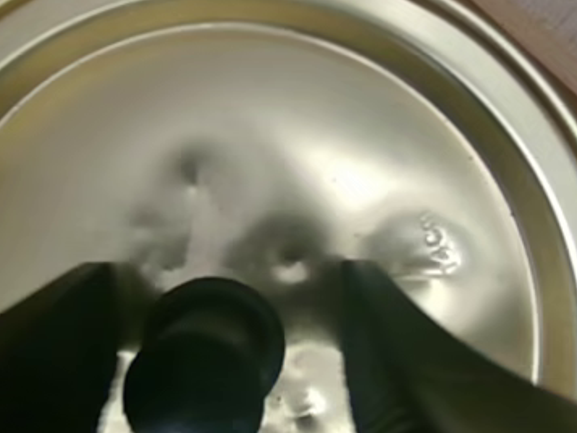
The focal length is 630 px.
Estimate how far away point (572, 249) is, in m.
0.127
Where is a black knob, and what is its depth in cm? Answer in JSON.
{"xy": [204, 372], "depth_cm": 10.4}
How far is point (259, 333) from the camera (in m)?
0.119
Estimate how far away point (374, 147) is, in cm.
13.5
